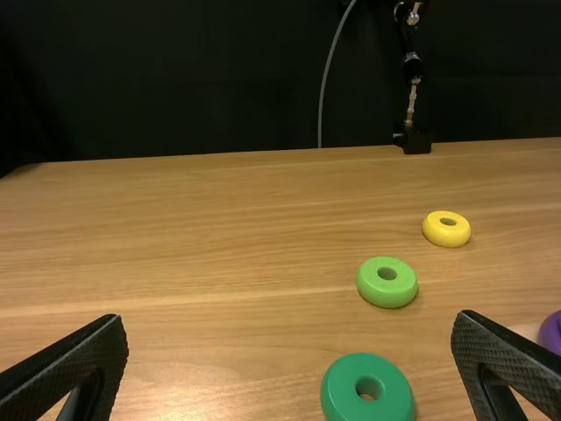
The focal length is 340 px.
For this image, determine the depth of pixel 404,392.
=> Approximately 20.6 centimetres.
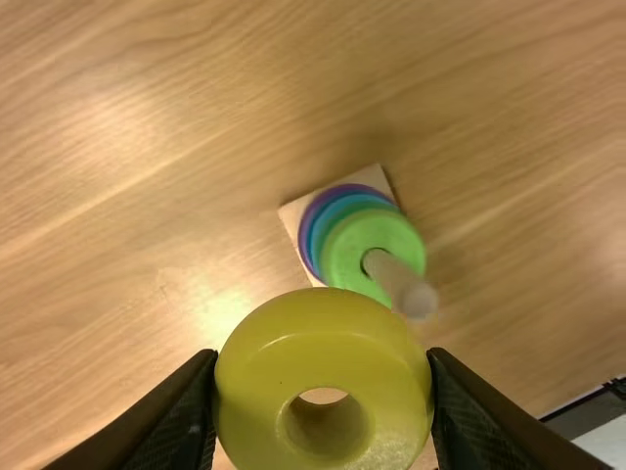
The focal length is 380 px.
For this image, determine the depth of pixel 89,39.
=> Approximately 28.3 centimetres.
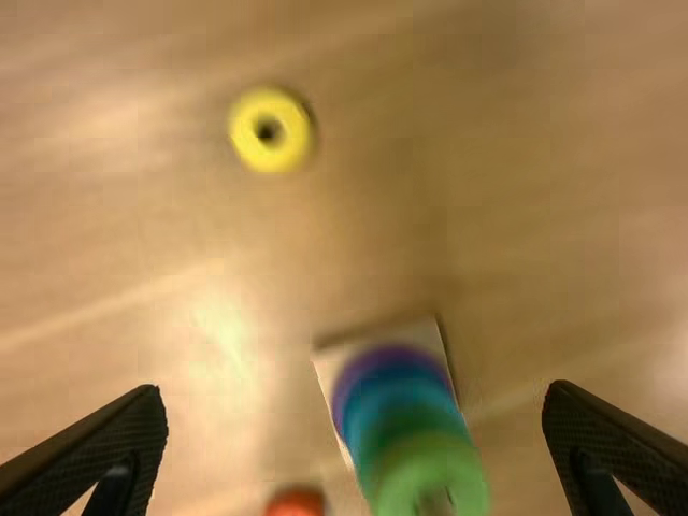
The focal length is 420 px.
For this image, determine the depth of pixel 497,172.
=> Approximately 28.0 centimetres.
